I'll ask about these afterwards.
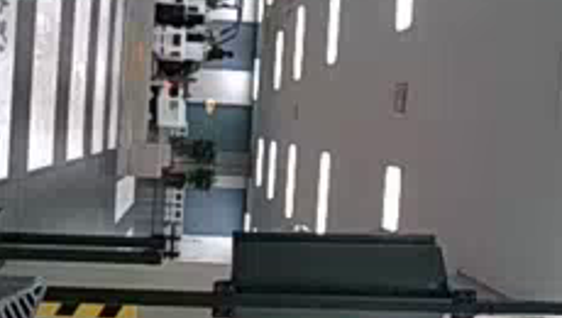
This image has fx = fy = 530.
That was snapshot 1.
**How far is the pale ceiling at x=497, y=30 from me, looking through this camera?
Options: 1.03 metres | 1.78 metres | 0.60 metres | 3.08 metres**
3.08 metres

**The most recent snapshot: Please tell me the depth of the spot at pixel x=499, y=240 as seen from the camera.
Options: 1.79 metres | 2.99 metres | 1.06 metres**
2.99 metres

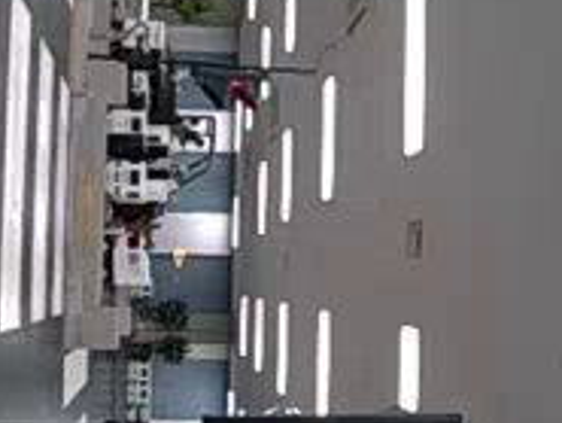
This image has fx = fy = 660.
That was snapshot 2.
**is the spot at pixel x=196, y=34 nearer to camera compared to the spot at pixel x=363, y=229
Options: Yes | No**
No

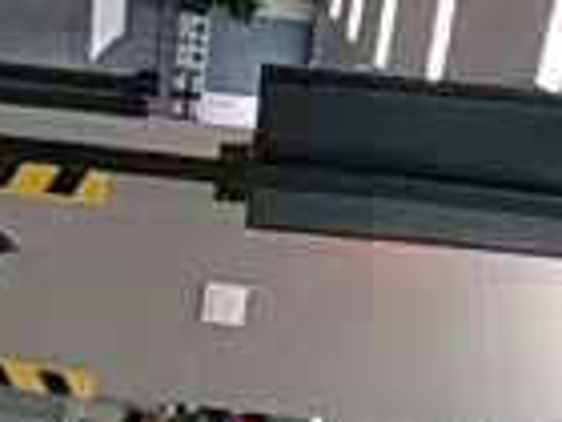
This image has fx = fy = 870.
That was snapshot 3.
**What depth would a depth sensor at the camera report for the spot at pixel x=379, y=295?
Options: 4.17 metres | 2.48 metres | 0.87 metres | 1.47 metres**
2.48 metres

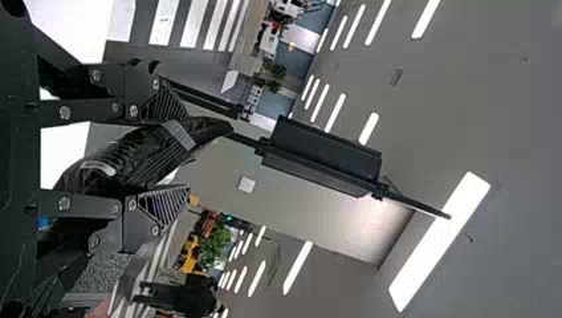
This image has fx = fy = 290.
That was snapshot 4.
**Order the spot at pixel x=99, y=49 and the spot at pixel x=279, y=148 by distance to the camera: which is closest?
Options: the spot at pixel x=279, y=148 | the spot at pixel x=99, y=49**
the spot at pixel x=99, y=49

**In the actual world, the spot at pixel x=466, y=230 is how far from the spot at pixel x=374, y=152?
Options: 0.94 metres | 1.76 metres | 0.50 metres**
0.94 metres

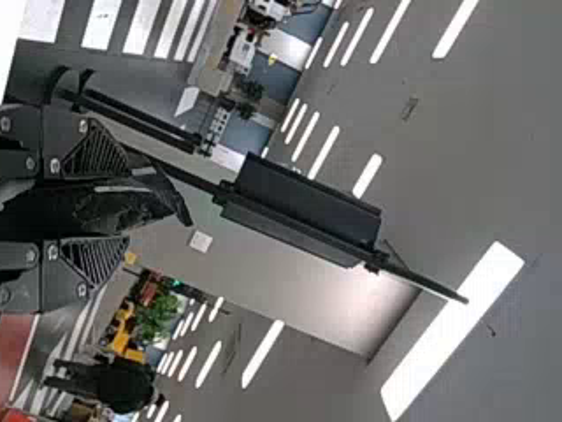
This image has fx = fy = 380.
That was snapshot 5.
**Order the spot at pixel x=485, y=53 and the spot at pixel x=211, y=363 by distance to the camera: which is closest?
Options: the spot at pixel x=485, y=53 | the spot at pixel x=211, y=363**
the spot at pixel x=485, y=53

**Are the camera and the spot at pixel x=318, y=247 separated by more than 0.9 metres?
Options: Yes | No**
Yes

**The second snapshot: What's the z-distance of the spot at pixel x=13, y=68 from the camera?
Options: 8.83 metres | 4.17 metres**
4.17 metres

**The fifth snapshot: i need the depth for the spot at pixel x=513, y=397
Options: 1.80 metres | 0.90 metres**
1.80 metres

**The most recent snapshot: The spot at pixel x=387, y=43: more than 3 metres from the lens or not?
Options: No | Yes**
Yes

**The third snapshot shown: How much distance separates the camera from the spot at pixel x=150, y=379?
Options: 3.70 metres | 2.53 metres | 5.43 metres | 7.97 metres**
2.53 metres

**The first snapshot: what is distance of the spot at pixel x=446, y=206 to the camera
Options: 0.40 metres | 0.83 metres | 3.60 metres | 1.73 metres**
3.60 metres

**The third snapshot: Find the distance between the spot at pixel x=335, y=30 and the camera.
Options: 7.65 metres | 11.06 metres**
11.06 metres

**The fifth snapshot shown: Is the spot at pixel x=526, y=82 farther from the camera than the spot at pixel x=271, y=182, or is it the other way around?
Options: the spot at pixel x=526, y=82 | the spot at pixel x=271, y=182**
the spot at pixel x=526, y=82

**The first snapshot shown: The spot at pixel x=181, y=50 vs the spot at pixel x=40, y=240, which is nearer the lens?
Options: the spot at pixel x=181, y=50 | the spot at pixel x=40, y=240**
the spot at pixel x=40, y=240

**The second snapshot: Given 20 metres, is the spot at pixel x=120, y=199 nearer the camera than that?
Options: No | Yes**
Yes

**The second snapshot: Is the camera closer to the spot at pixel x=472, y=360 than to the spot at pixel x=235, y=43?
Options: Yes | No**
Yes

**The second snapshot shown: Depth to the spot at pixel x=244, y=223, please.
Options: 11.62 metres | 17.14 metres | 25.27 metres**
11.62 metres

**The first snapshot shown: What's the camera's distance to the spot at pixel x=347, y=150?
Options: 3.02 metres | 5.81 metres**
5.81 metres

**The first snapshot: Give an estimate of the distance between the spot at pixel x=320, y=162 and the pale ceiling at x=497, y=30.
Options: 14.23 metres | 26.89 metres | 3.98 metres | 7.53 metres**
3.98 metres

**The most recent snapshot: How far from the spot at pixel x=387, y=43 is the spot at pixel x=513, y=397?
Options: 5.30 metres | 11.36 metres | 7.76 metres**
5.30 metres

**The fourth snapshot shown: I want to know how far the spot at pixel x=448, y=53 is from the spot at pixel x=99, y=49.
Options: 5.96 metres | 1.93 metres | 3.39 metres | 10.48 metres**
3.39 metres

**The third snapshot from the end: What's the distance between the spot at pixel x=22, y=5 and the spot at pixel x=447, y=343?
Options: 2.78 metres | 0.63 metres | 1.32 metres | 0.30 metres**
2.78 metres

